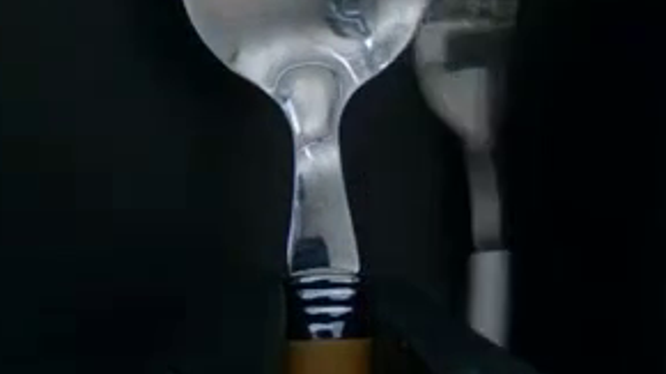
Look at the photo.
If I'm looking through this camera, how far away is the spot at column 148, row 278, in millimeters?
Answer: I'd say 133mm.
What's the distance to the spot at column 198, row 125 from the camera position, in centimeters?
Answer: The depth is 13.6cm.
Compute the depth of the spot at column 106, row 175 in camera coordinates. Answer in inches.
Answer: The spot at column 106, row 175 sits about 5.1in away.
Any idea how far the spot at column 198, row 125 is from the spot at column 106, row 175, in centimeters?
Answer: Around 1.9cm.
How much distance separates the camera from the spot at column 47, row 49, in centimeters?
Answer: Looks like 12.4cm.
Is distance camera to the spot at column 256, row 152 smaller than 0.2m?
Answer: Yes.
